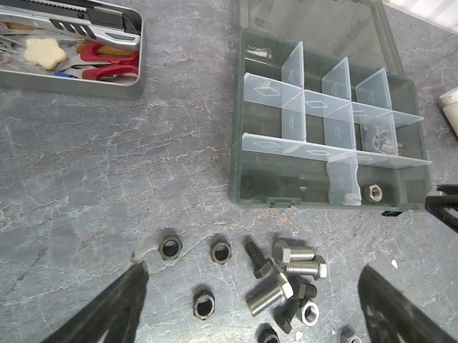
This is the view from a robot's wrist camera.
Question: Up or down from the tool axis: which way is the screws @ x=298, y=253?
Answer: Down.

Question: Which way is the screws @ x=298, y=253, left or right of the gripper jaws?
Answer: Right.

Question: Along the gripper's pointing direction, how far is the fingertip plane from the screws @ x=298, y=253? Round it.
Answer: About 11cm.

